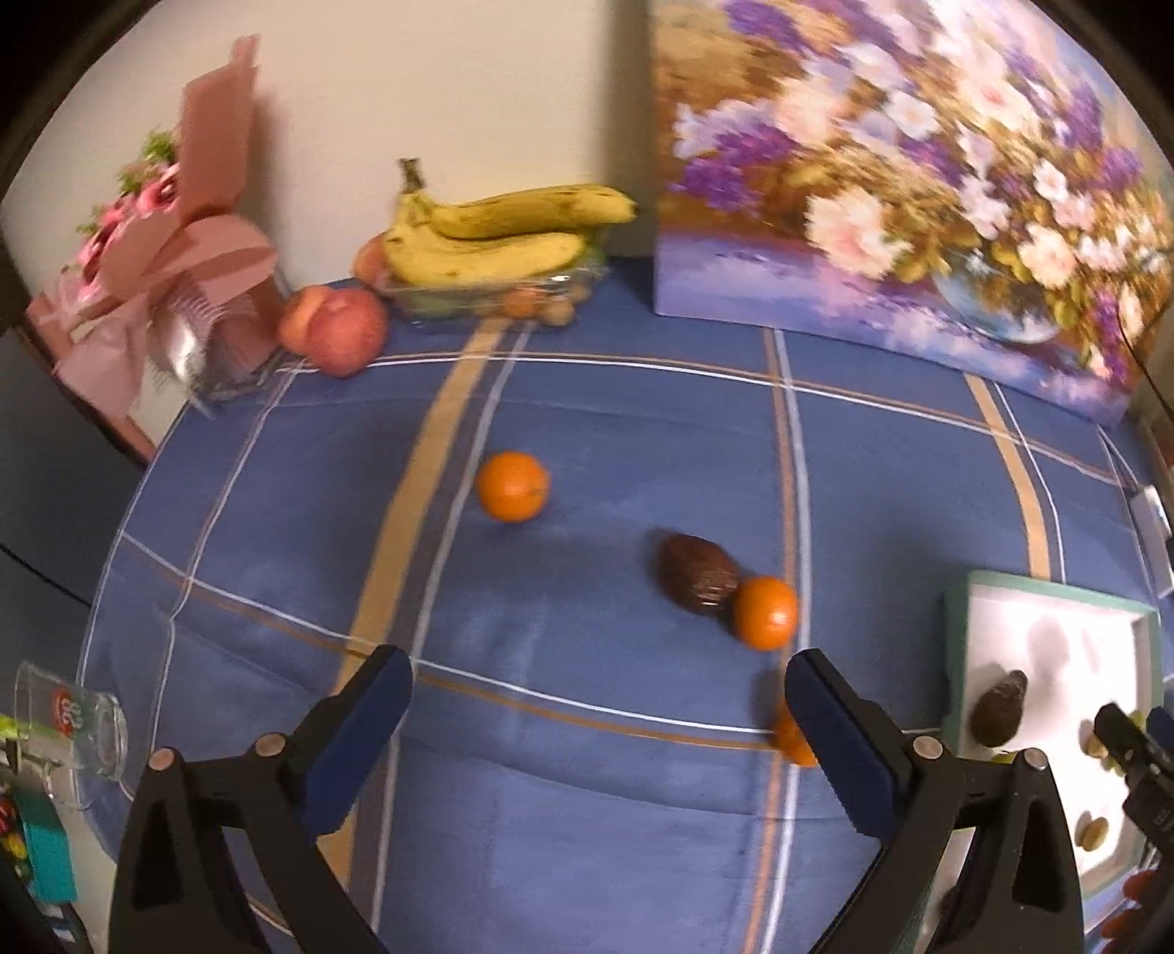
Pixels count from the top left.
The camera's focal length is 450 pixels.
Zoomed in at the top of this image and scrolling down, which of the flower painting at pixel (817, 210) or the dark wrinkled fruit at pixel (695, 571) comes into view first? the flower painting
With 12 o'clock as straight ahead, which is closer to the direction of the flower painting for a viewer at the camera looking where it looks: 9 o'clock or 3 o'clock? 3 o'clock
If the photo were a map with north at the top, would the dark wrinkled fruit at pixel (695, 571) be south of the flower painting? yes
